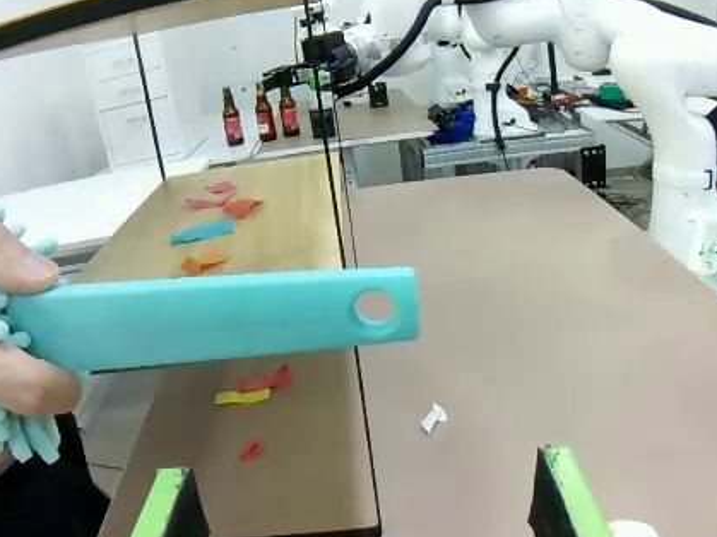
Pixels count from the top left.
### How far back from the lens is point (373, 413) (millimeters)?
Approximately 506 mm

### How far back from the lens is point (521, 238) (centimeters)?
Approximately 81.9 cm

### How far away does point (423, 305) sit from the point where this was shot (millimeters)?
Approximately 687 mm

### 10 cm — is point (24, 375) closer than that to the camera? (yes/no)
No

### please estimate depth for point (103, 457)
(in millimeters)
Approximately 1842 mm

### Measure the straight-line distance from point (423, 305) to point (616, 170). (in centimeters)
Approximately 340.6 cm

